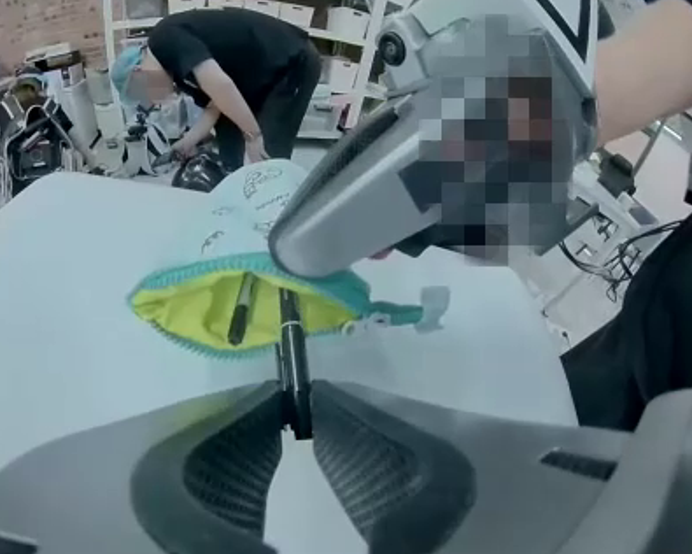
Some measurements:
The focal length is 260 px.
- depth of the spot at pixel (109,230): 0.201 meters
- depth of the spot at pixel (63,372): 0.113 meters
- depth of the spot at pixel (493,365): 0.230 meters
- depth of the spot at pixel (331,123): 2.157 meters
- depth of the spot at pixel (141,179): 1.361 meters
